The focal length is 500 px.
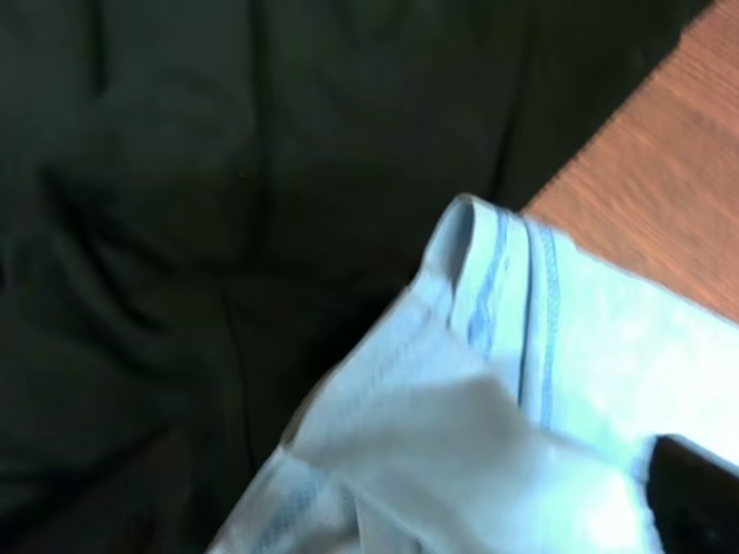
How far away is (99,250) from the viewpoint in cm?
16.3

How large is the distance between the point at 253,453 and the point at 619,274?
141mm

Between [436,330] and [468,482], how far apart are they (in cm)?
4.9

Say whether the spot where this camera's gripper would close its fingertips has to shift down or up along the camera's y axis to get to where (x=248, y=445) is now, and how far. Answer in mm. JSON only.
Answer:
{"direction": "down", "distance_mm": 20}

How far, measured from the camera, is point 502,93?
7.10 inches

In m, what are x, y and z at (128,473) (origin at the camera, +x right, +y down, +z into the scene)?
(-0.036, 0.030, 0.080)

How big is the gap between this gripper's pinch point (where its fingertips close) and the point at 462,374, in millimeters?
67

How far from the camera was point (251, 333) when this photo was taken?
0.537 feet

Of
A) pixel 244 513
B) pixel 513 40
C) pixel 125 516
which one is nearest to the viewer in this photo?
pixel 125 516

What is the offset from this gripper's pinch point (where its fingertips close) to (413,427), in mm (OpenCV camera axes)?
(5, 13, 61)

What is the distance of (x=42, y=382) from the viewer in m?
0.16

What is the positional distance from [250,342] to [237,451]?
3.5cm

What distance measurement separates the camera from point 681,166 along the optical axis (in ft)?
0.62

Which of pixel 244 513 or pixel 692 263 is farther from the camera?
pixel 692 263

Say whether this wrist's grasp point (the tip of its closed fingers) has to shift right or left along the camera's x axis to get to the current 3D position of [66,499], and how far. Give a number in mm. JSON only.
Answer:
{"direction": "left", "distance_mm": 48}

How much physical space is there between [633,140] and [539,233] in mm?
65

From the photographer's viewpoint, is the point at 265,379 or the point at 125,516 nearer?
the point at 125,516

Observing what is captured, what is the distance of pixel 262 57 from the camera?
0.578 ft

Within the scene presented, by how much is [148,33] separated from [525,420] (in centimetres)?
18.2

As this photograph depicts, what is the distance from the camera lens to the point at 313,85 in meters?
0.18

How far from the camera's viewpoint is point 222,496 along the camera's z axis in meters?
0.16

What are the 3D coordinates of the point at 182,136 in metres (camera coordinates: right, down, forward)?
(-0.061, -0.046, 0.171)

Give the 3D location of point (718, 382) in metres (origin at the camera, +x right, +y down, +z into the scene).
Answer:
(0.132, 0.040, 0.176)

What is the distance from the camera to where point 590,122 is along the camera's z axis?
0.18m

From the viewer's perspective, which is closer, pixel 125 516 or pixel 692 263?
pixel 125 516

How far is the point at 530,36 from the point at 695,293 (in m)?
0.12

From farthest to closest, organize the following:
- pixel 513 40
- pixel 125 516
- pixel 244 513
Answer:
pixel 513 40, pixel 244 513, pixel 125 516
